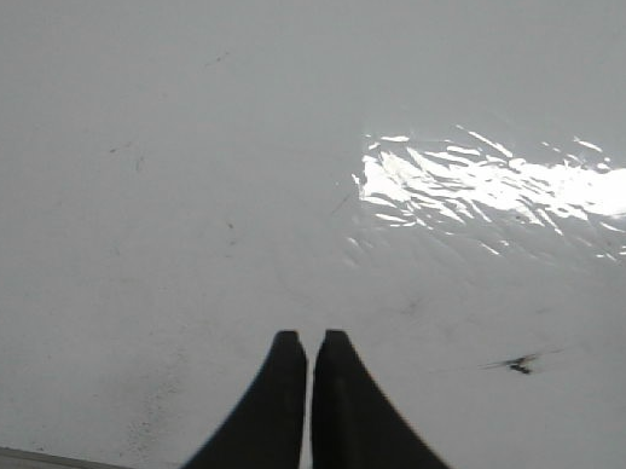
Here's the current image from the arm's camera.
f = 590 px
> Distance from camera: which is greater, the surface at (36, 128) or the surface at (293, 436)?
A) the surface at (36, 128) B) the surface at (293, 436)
A
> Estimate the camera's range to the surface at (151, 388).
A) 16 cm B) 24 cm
B
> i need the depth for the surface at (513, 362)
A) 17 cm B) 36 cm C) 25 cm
C
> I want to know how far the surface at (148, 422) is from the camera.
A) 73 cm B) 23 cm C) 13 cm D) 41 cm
B
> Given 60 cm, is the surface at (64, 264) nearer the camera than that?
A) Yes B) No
A
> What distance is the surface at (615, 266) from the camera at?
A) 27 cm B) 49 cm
A
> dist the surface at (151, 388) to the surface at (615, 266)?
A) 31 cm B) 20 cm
B
